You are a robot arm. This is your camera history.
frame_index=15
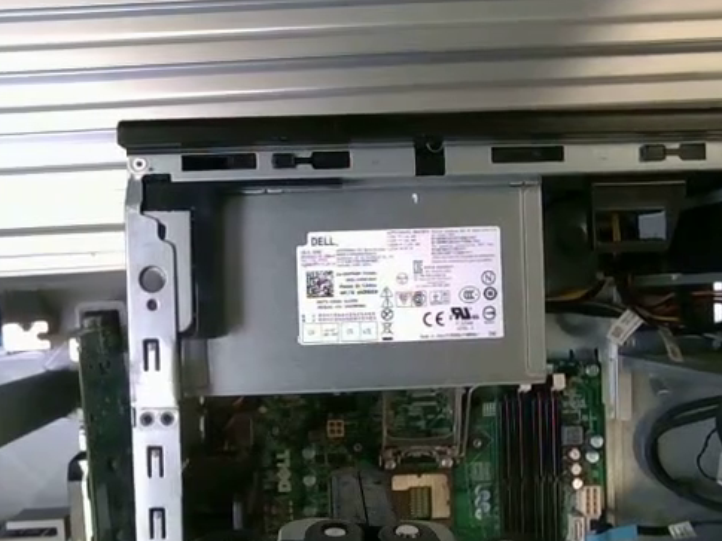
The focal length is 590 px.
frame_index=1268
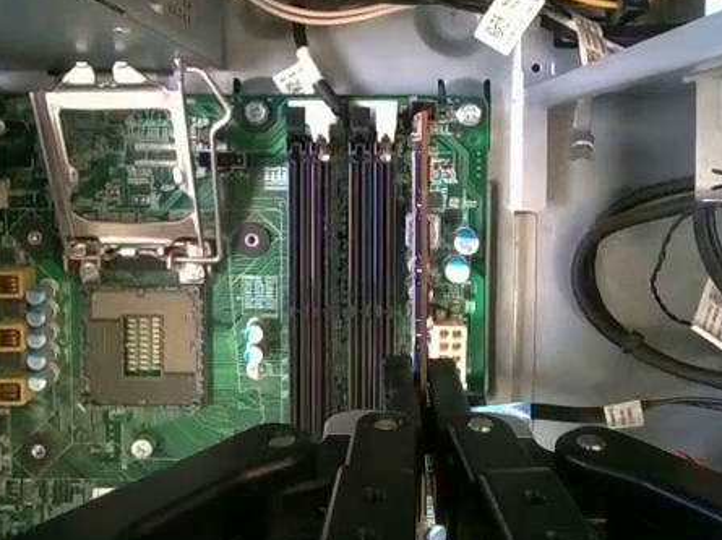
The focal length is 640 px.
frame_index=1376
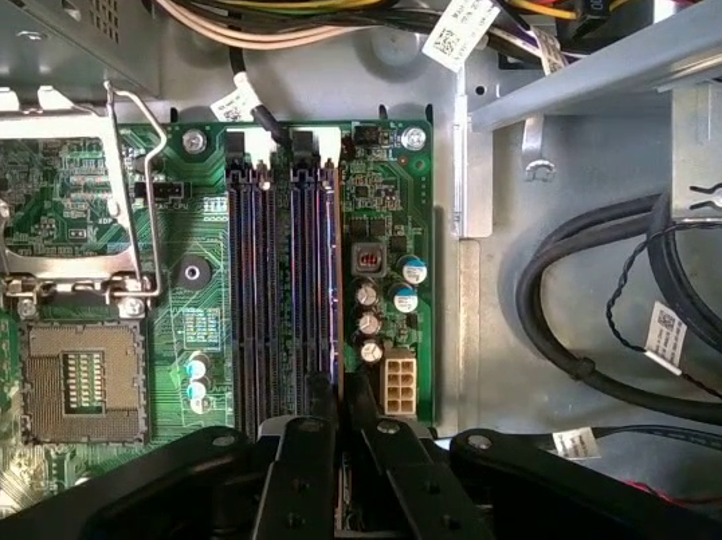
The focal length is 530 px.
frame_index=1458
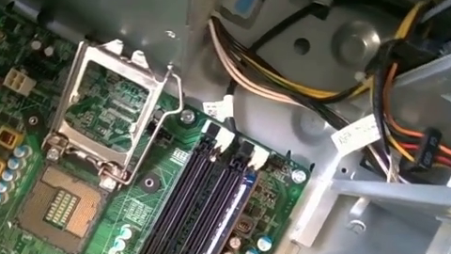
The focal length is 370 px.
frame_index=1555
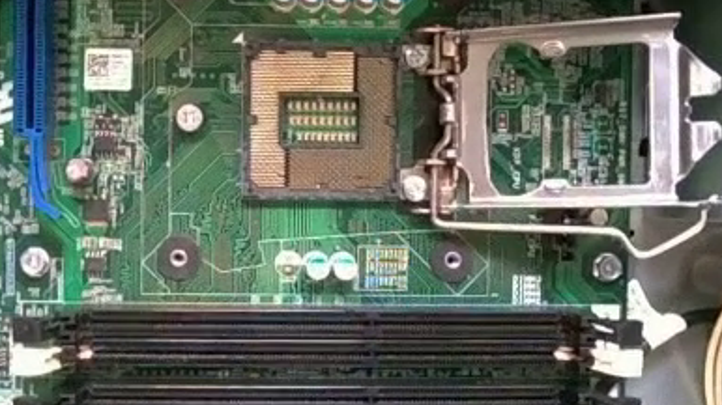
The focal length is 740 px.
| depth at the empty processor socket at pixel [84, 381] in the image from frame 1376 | 179mm |
